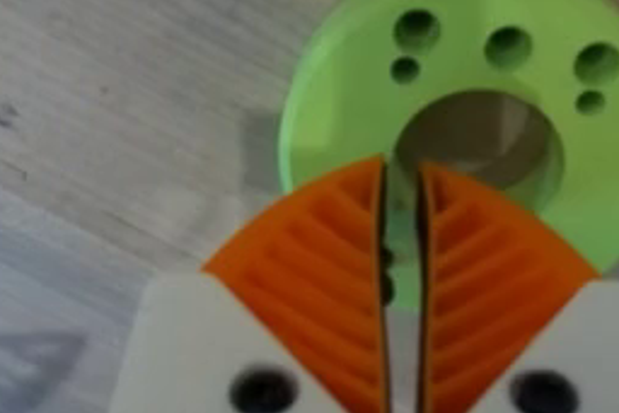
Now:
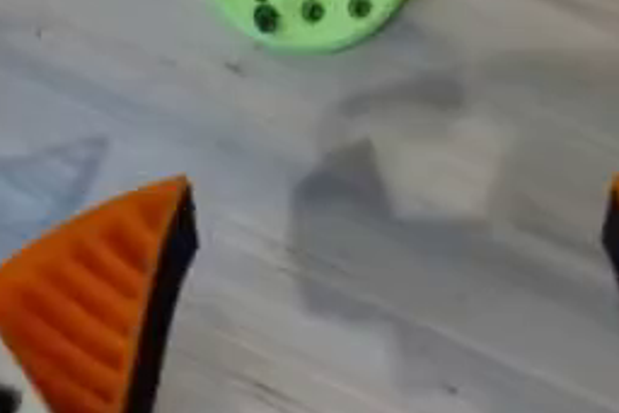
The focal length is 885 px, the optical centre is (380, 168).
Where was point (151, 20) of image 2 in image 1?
[174, 198]
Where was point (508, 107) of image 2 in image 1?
out of view
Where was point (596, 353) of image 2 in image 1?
out of view
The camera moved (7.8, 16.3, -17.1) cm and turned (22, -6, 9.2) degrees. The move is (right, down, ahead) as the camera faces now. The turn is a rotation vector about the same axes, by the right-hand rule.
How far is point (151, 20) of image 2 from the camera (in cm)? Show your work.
In image 1: (174, 198)
Lens distortion: small
Corrected for the turn = (174, 198) rotated by (-22, 6, -9.2) degrees = (292, 585)
Shift in y = 585 - 20 = 565 px
Pixels from centre = 585 - 168 = 417 px
Depth = (focal length · move down - pixels from centre · move ahead) / shift = (885 · 16.3 - 417 · (-17.1)) / 565 = (14425.5 - (-7130.7)) / 565 = 21556.2 / 565 = 38.2 cm
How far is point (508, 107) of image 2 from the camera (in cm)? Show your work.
In image 1: out of view, so can't triangulate
Depth ≈ 37.3 cm
